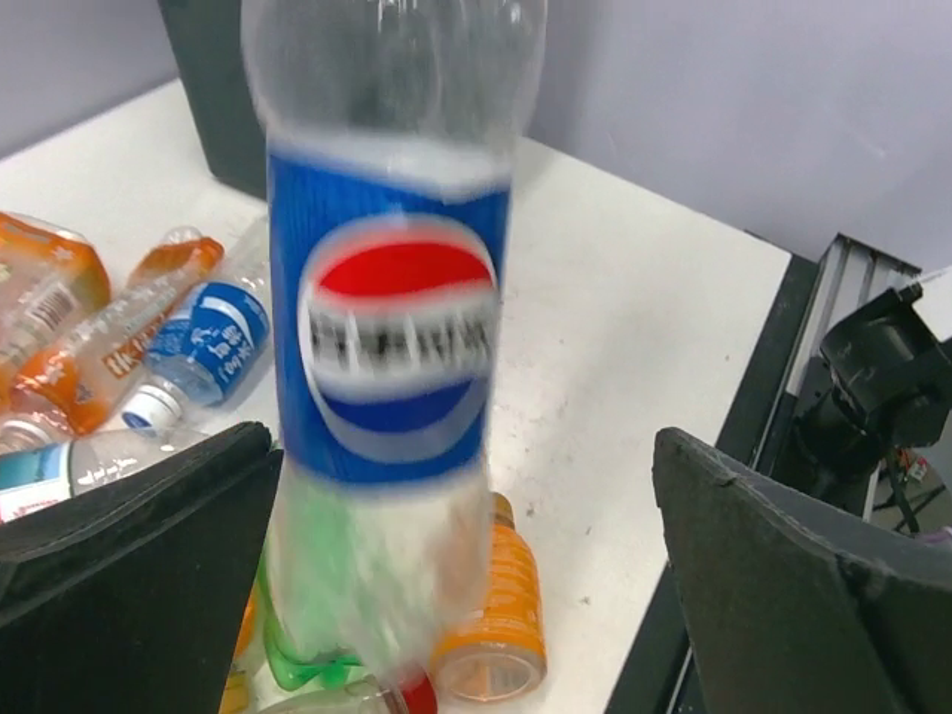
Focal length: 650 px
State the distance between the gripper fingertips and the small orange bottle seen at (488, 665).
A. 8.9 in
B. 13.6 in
A
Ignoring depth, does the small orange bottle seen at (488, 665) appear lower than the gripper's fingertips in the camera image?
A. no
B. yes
B
